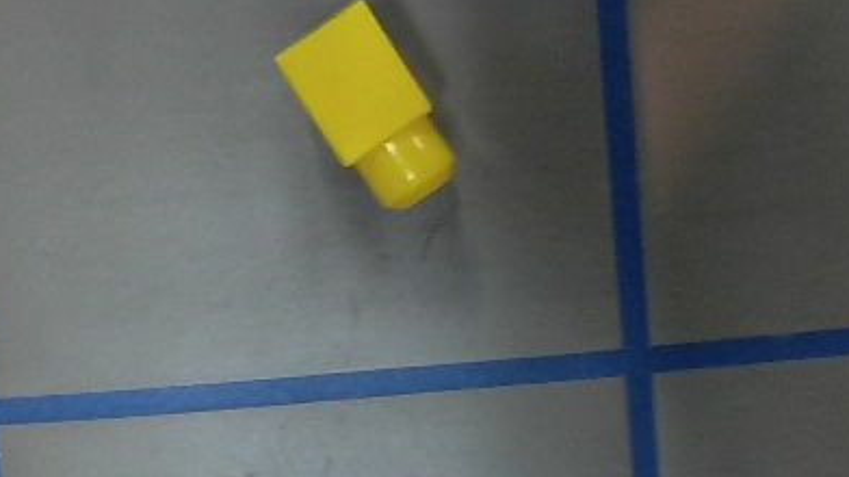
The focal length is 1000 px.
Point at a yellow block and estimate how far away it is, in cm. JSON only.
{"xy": [345, 72], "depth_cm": 28.5}
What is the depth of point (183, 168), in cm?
35.0
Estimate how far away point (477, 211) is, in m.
0.35
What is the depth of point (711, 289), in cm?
35.5
